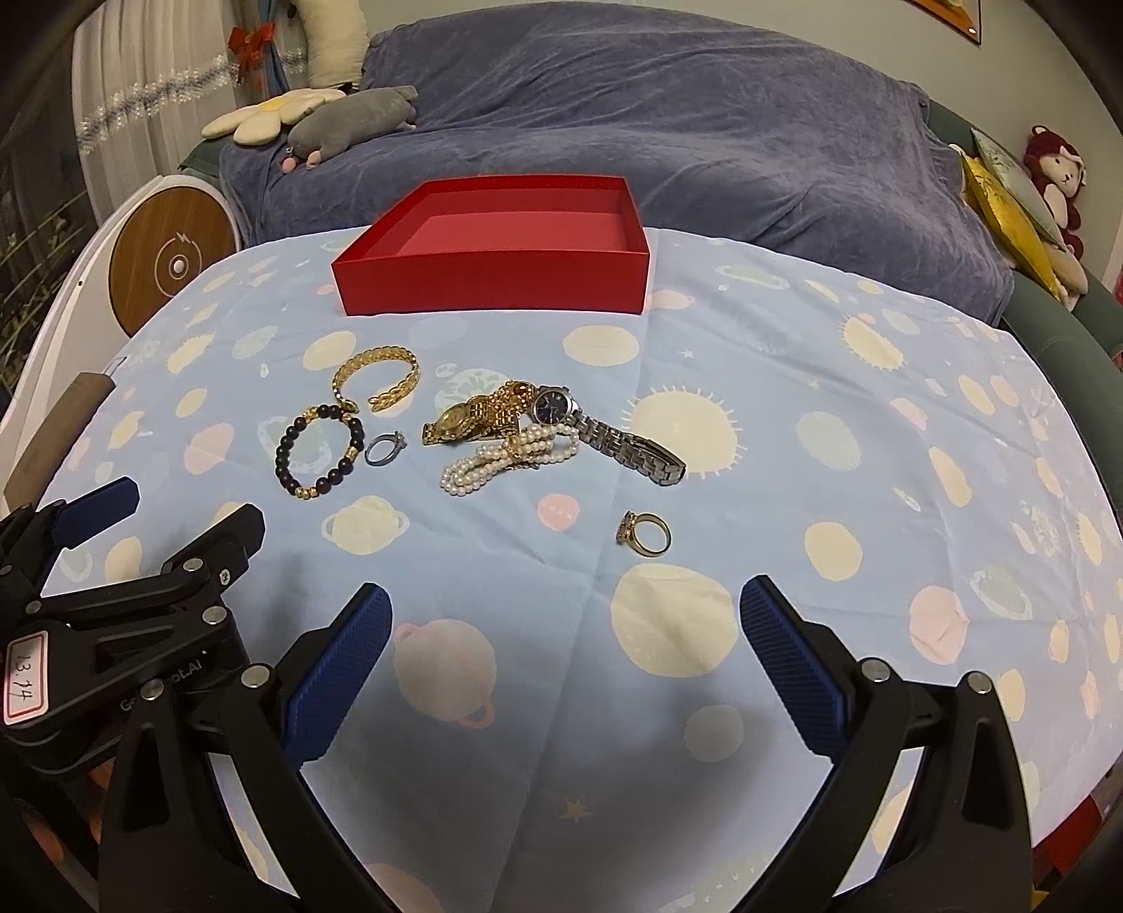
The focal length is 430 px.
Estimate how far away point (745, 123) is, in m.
0.86
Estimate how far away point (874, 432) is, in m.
0.23
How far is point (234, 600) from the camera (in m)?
0.16
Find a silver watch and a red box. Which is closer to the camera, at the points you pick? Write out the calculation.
Silver watch: at (552, 407), depth ≈ 23.2 cm
Red box: at (454, 264), depth ≈ 27.8 cm
Comparison: 23.2 < 27.8
Closer: silver watch
